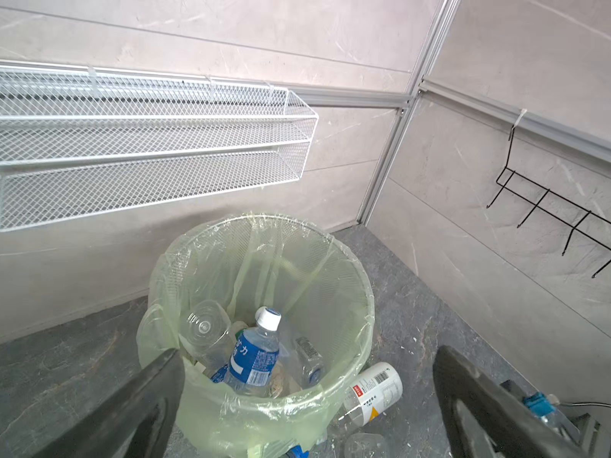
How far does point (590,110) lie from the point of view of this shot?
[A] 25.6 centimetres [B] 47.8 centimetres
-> [B] 47.8 centimetres
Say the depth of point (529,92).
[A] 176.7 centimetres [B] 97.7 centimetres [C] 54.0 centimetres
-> [C] 54.0 centimetres
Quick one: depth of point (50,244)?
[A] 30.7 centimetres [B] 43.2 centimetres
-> [B] 43.2 centimetres
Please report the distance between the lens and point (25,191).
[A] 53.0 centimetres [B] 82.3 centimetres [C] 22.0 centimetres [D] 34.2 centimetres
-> [D] 34.2 centimetres
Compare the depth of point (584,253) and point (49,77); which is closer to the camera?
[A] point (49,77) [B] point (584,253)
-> [A] point (49,77)
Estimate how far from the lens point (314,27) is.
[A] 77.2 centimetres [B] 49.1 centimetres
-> [B] 49.1 centimetres
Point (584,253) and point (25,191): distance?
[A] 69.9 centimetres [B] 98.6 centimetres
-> [B] 98.6 centimetres
